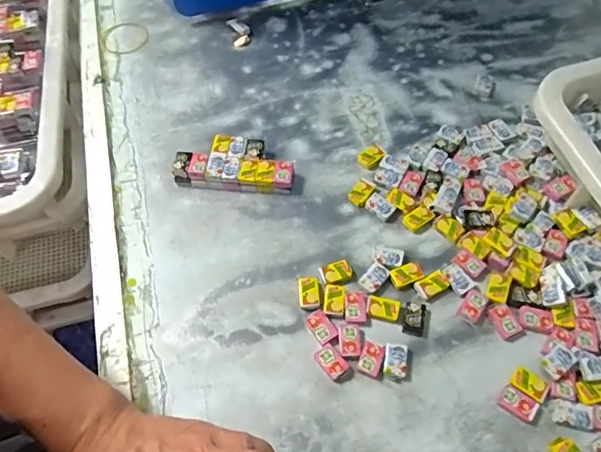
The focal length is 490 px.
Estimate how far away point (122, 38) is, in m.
0.617
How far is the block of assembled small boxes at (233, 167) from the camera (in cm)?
49.0
